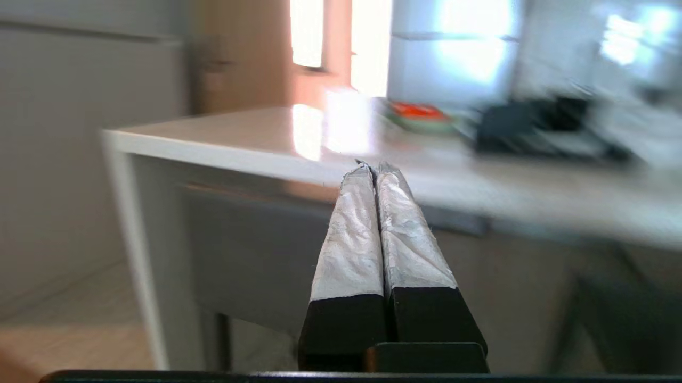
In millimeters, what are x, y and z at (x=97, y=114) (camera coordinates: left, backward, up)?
(1150, -1591, 382)

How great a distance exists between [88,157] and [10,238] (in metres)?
0.442

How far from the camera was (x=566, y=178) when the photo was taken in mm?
476

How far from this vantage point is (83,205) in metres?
1.607

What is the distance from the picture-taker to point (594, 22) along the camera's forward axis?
213.9 centimetres

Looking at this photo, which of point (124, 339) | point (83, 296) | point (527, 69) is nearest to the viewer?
point (124, 339)

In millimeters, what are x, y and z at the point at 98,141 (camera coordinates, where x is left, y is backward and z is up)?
(1162, -1611, 258)

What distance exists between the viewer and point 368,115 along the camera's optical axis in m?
0.534

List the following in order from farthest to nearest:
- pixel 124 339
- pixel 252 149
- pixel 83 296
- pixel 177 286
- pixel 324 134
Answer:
pixel 83 296
pixel 124 339
pixel 177 286
pixel 324 134
pixel 252 149

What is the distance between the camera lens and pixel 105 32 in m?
1.561

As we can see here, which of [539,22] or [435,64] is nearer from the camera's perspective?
[539,22]

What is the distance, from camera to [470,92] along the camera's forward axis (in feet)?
6.501

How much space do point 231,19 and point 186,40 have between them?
36.3cm

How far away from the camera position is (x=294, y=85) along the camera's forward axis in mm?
3136

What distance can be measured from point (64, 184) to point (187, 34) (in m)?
1.160

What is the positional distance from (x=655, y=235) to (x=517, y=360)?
3.792 ft

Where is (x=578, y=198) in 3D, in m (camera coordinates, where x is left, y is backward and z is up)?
(-0.276, -0.399, -0.003)

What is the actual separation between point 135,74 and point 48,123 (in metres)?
0.468

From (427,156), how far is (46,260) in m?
1.779

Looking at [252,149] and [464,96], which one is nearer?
[252,149]

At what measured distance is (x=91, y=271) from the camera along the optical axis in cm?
169.6

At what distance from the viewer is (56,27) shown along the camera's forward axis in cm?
139.2

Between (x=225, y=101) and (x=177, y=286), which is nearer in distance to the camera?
(x=177, y=286)
